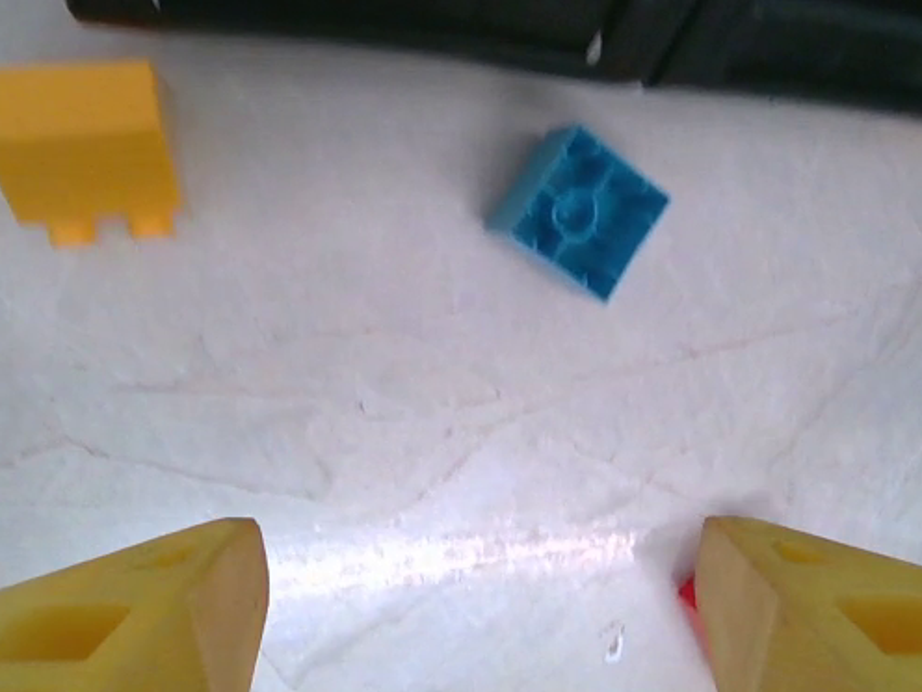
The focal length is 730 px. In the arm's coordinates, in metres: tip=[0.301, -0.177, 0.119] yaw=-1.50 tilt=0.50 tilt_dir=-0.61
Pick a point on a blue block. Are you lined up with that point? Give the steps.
Blue block: at (579, 209)
Where the gripper would land: (352, 392)
Gap right in the picture ≈ 0.056 m
Gap up in the picture ≈ 0.046 m
Picture right, in the arm's axes = (cos(yaw), sin(yaw)) = (cos(-1.50), sin(-1.50)) = (0.071, -0.997)
Picture up, in the arm's axes = (-sin(yaw), cos(yaw)) = (0.997, 0.071)
Move = gap right × picture right + gap up × picture up = 0.056 × (0.071, -0.997) + 0.046 × (0.997, 0.071) = (0.050, -0.053) m
Goal = tip + move = (0.301, -0.177) + (0.050, -0.053) = (0.351, -0.230) m
Length of the move = √(0.050² + (-0.053)²) = 0.073 m
Lined up (within 0.02 m)? 0.073 ≥ 0.02, so no
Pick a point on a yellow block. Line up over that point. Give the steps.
Yellow block: at (73, 149)
Where the gripper would land: (352, 392)
Gap right in the picture ≈ -0.057 m
Gap up in the picture ≈ 0.057 m
Picture right, in the arm's axes = (cos(yaw), sin(yaw)) = (cos(-1.50), sin(-1.50)) = (0.071, -0.997)
Picture up, in the arm's axes = (-sin(yaw), cos(yaw)) = (0.997, 0.071)
Move = gap right × picture right + gap up × picture up = -0.057 × (0.071, -0.997) + 0.057 × (0.997, 0.071) = (0.053, 0.061) m
Goal = tip + move = (0.301, -0.177) + (0.053, 0.061) = (0.354, -0.116) m
Length of the move = √(0.053² + 0.061²) = 0.081 m
Lined up before the move (within 0.02 m)? 0.081 ≥ 0.02, so no
